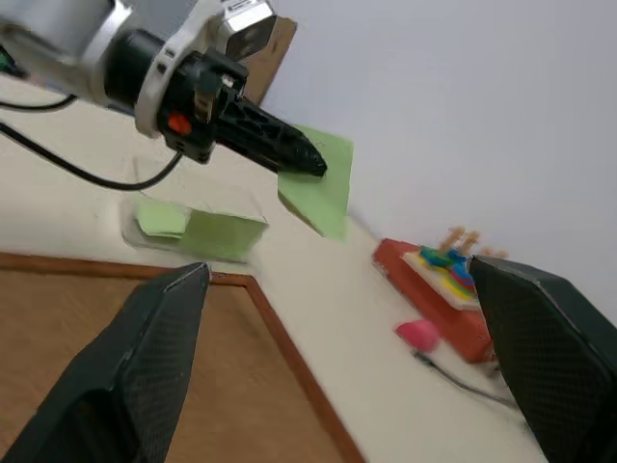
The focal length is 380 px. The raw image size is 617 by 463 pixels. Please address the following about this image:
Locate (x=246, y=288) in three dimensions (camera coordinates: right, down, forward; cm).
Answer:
(-6.0, 5.8, 38.5)

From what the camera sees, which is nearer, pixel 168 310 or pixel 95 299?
pixel 168 310

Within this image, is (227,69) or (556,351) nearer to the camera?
(556,351)

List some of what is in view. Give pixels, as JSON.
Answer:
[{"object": "clear box", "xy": [136, 230]}]

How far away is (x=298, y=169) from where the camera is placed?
0.788 feet

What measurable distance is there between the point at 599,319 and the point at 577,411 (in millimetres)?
16

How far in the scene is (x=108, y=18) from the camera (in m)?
0.207

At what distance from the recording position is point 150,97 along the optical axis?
0.700 ft

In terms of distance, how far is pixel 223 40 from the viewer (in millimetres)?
232

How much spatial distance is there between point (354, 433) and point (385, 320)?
0.756 ft

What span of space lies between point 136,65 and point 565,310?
0.233 m

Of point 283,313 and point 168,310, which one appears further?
point 283,313

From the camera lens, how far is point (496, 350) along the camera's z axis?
89 millimetres

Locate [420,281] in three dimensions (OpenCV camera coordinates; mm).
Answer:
(185, 78, 605)

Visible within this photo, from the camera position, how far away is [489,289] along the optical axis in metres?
0.091

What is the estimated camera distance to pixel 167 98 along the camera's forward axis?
21.8cm

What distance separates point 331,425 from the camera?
0.281 meters

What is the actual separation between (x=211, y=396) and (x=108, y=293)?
0.364 feet
